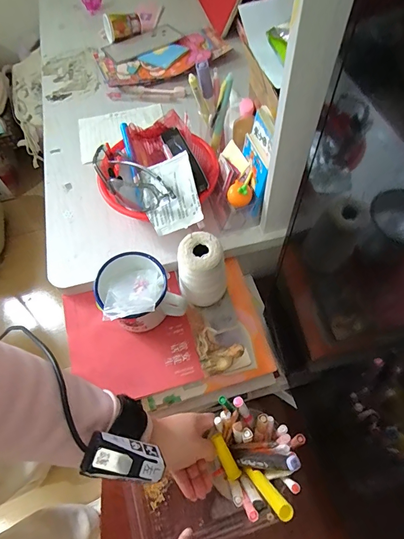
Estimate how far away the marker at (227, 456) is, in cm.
44.4
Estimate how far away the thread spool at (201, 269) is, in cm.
45.2
